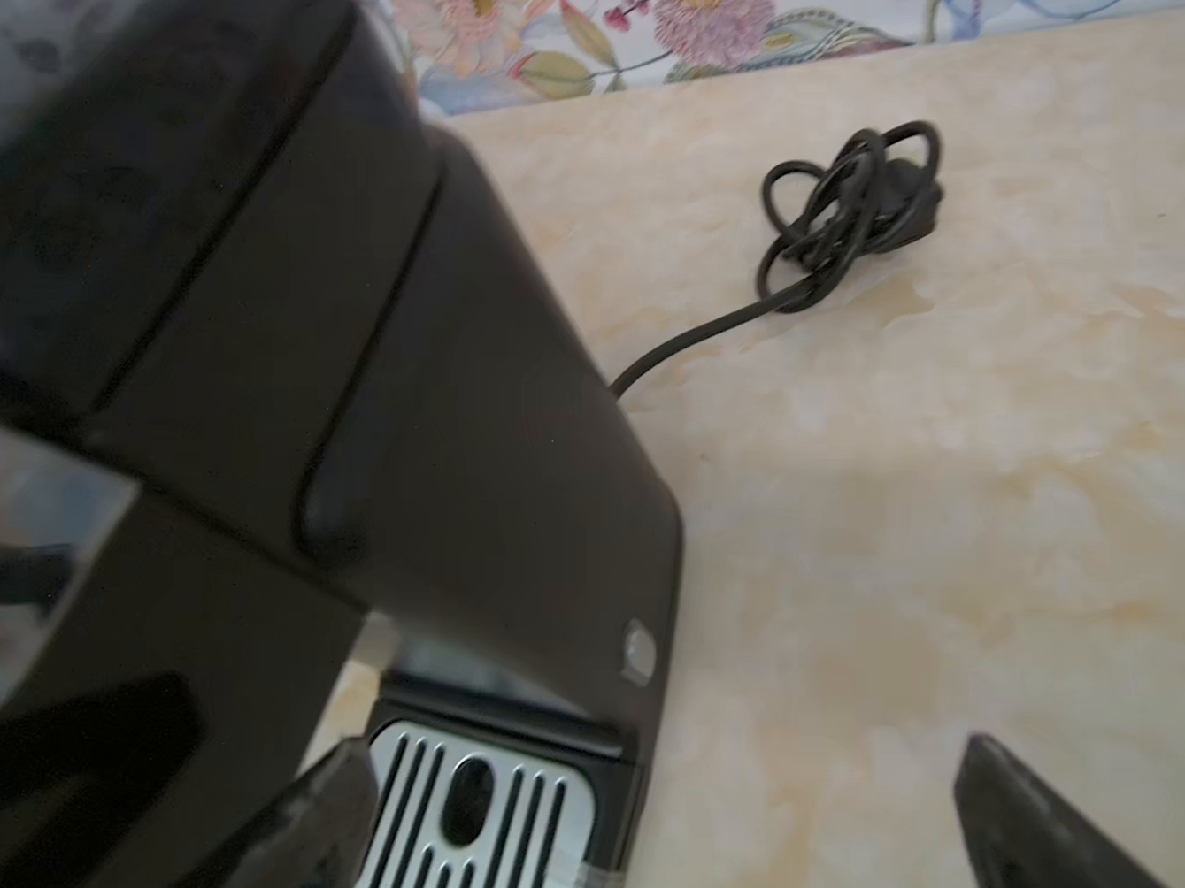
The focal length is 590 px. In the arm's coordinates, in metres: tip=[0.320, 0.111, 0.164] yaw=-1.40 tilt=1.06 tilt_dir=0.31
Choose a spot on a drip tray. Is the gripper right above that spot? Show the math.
Drip tray: at (475, 855)
Going straight down, the gripper lands at: (766, 825)
Error right in the image ≈ -0.110 m
Error up in the image ≈ -0.009 m
Image right, in the arm's axes = (cos(yaw), sin(yaw)) = (cos(-1.40), sin(-1.40)) = (0.170, -0.985)
Image up, in the arm's axes = (-sin(yaw), cos(yaw)) = (0.985, 0.170)
Move = error right × image right + error up × image up = -0.110 × (0.170, -0.985) + (-0.009) × (0.985, 0.170) = (-0.028, 0.107) m
New position = tip + move = (0.320, 0.111) + (-0.028, 0.107) = (0.292, 0.218) m
Distance to move = √((-0.028)² + 0.107²) = 0.111 m
Lined up (within 0.02 m)? 0.111 ≥ 0.02, so no
